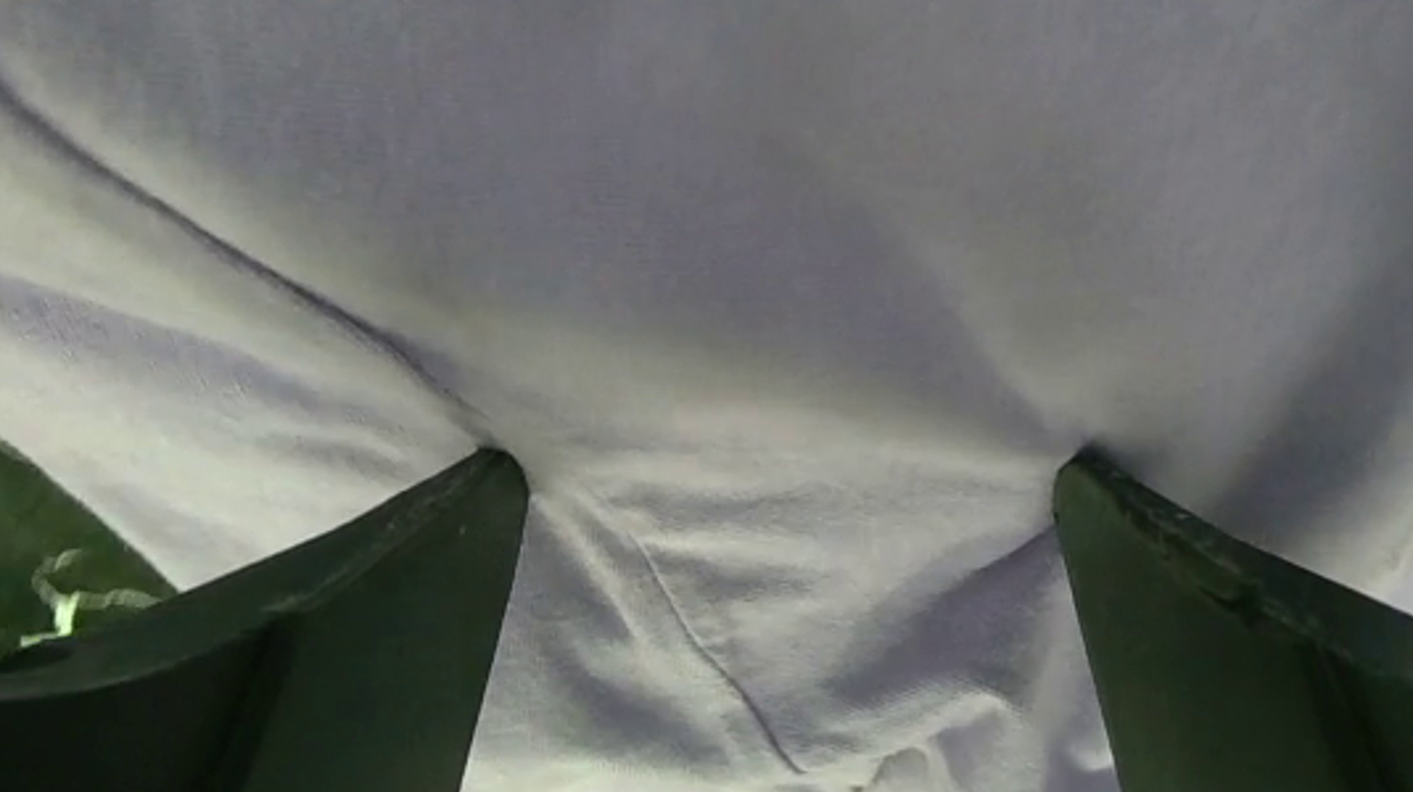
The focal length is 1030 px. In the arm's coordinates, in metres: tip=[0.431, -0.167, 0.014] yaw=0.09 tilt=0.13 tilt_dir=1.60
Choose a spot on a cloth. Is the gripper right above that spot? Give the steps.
Cloth: pixel (780, 122)
Going straight down, the gripper lands at: (791, 483)
Error right in the picture ≈ -0.001 m
Error up in the picture ≈ 0.057 m
Picture right, in the arm's axes = (cos(yaw), sin(yaw)) = (cos(0.09), sin(0.09)) = (0.996, 0.090)
Picture up, in the arm's axes = (-sin(yaw), cos(yaw)) = (-0.090, 0.996)
Move = error right × picture right + error up × picture up = -0.001 × (0.996, 0.090) + 0.057 × (-0.090, 0.996) = (-0.006, 0.057) m
Goal = tip + move = (0.431, -0.167) + (-0.006, 0.057) = (0.425, -0.110) m
Distance to move = √((-0.006)² + 0.057²) = 0.057 m
Lined up (within 0.02 m)? 0.057 ≥ 0.02, so no
